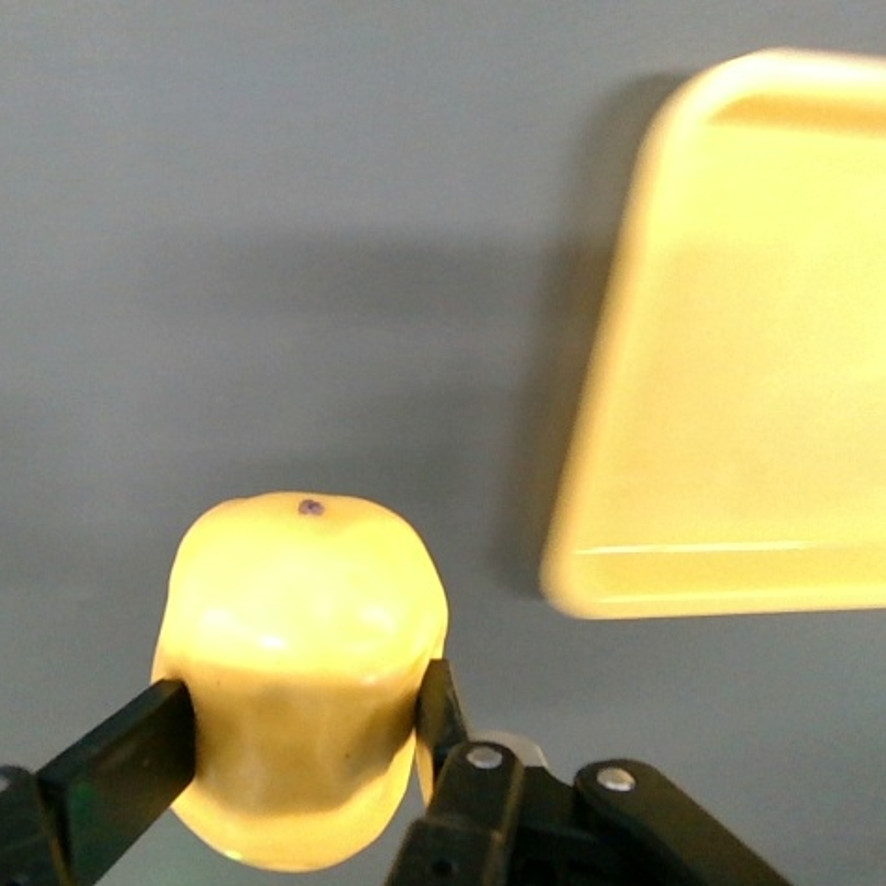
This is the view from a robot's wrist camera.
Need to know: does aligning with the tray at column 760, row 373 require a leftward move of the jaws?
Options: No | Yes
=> No
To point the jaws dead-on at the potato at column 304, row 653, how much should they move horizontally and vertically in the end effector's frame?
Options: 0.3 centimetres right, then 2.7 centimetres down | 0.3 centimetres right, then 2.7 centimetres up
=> 0.3 centimetres right, then 2.7 centimetres up
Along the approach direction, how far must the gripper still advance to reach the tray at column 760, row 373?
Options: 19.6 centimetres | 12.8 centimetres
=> 19.6 centimetres
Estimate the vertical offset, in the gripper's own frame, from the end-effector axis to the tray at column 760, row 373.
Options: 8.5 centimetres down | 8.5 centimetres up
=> 8.5 centimetres up
